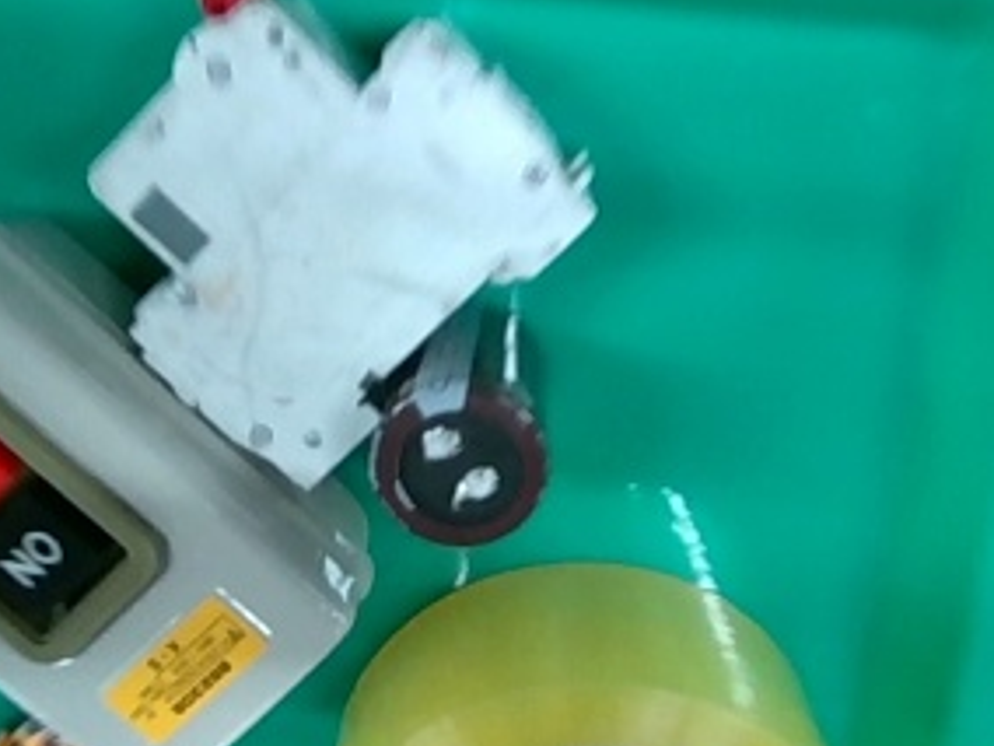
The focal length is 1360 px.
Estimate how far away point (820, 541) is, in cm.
28.6
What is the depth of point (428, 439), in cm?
22.6
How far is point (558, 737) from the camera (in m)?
0.25
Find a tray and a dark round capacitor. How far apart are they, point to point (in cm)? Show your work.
Tray: at (862, 103), depth ≈ 25.7 cm
Dark round capacitor: at (460, 464), depth ≈ 22.8 cm
Offset in the image plane ≈ 10.1 cm
Depth offset = 25.7 - 22.8 = 2.9 cm
Distance = √(offset in the image plane² + depth offset²) = √(10.1² + 2.9²) = 10.5 cm
